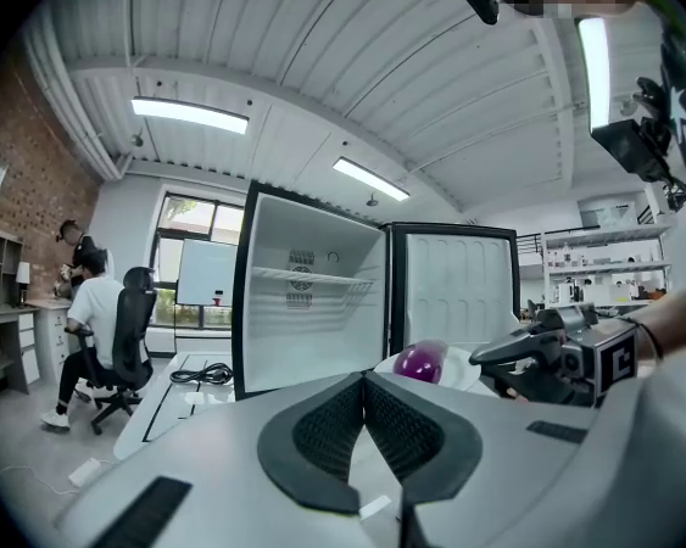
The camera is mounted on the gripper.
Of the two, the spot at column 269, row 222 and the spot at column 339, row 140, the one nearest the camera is the spot at column 269, row 222.
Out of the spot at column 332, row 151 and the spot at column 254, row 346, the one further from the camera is the spot at column 332, row 151.
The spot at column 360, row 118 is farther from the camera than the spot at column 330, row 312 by 39.9 inches.
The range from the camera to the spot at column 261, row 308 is 22.0 inches.
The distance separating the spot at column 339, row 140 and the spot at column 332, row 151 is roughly 9.0 inches.
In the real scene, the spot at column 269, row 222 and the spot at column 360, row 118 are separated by 79.9 inches, point to point.
